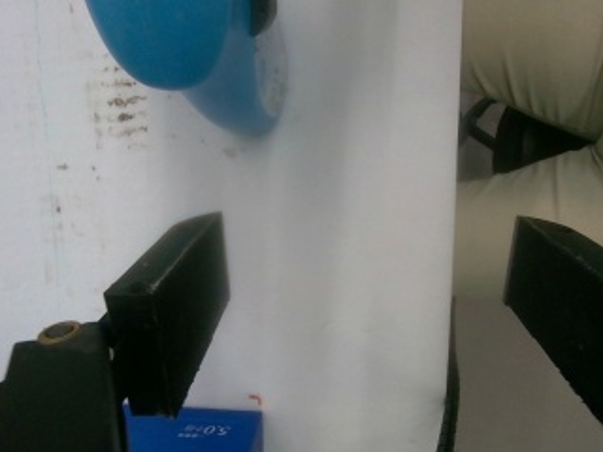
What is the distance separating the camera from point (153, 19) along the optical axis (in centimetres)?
13.2

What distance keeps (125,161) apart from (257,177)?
0.098m

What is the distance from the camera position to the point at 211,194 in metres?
0.302

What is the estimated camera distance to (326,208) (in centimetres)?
29.6

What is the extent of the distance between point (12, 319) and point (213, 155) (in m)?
0.204

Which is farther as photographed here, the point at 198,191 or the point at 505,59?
the point at 505,59

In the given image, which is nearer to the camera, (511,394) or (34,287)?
(34,287)

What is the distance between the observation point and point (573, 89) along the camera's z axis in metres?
0.406

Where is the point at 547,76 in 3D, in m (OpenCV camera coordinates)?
(0.256, -0.156, 0.407)

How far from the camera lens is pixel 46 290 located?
32.1cm

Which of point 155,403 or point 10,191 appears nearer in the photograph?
point 155,403

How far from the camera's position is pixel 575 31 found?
37.9 cm

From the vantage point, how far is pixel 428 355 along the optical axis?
0.301 metres

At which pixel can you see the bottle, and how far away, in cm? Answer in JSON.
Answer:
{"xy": [181, 48], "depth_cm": 13.8}

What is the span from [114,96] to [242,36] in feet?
0.564

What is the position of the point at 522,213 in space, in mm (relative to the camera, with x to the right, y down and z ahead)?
(229, -13, 407)

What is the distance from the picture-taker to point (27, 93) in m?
0.306

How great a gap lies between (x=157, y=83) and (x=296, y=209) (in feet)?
0.528
